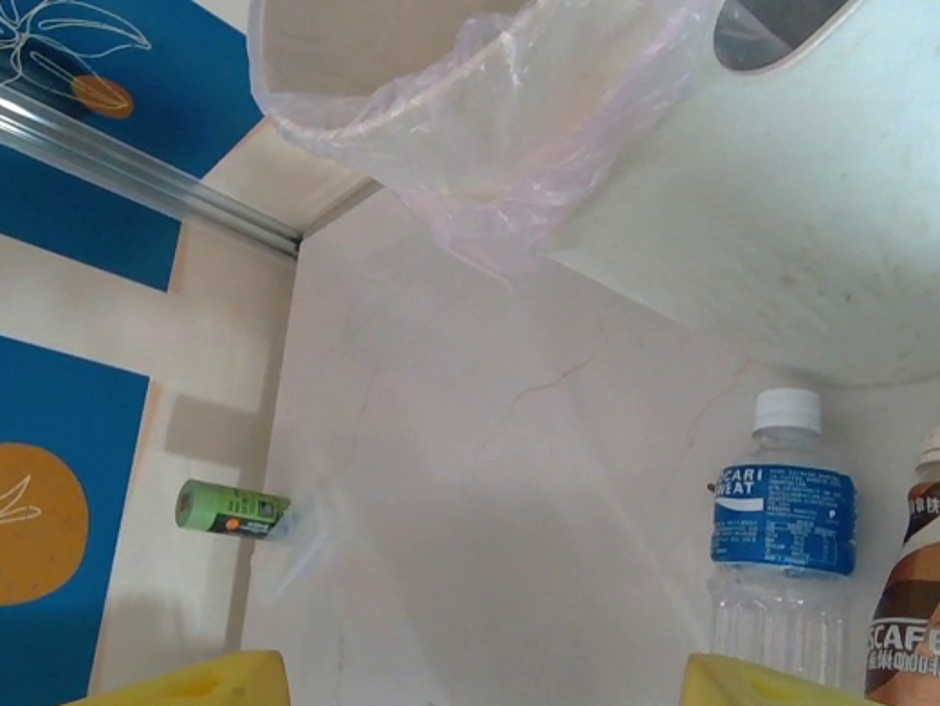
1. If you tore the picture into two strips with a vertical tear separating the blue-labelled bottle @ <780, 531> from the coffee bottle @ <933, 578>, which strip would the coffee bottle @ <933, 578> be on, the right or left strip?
Right.
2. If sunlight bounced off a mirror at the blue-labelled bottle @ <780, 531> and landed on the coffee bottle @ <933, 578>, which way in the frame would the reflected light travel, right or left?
Right.
